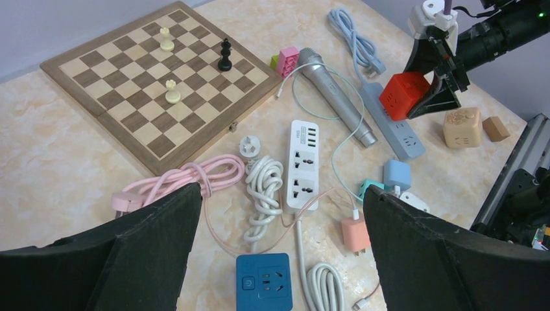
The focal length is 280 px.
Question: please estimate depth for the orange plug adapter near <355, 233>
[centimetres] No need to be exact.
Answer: 40 cm

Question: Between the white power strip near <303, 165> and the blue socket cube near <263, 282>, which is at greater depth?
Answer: the white power strip

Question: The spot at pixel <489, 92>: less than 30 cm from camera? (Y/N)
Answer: N

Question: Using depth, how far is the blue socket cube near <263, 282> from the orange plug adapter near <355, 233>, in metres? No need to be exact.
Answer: 0.16 m

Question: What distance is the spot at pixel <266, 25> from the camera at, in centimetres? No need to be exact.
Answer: 64 cm

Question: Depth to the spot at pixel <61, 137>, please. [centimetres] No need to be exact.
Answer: 42 cm

